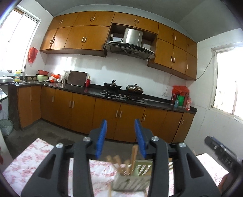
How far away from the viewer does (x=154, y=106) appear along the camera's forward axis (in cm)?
135.5

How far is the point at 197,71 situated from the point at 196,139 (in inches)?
56.12

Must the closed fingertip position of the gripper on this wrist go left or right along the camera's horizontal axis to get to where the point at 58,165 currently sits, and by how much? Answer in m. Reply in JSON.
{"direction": "left", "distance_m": 0.045}

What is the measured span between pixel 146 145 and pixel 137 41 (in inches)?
68.90

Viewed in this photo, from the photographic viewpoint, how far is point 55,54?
165.5 cm

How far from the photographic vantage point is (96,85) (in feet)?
5.93

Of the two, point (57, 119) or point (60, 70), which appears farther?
point (60, 70)

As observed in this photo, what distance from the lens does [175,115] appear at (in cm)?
140.6

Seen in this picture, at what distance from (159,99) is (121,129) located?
3.486ft

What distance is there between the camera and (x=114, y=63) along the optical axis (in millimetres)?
1771

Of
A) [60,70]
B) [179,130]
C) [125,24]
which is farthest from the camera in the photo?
[60,70]

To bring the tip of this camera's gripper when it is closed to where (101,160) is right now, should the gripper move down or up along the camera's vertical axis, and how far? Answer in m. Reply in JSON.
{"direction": "down", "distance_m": 0.741}

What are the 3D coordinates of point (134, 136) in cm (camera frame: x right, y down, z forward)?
(22.4, 60.8, 143.8)

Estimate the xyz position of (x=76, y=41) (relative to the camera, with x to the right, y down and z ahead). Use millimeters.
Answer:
(-811, -1047, 1318)

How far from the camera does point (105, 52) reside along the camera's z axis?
1.60 meters

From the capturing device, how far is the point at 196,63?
1464mm

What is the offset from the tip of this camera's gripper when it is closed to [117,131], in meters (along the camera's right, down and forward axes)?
(-0.050, 0.471, 1.277)

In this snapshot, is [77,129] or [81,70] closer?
[77,129]

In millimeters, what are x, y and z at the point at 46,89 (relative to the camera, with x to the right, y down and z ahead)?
(-1297, -168, 1241)

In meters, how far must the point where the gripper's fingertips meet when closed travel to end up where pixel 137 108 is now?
1.26

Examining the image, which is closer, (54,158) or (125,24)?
(54,158)

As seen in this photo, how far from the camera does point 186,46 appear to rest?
1400mm

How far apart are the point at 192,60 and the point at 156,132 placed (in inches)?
65.92

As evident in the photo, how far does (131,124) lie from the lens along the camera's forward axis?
4.581 feet

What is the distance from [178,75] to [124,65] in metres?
1.20

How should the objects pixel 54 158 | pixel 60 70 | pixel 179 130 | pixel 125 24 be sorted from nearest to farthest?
pixel 54 158, pixel 125 24, pixel 179 130, pixel 60 70

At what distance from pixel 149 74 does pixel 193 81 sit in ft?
3.53
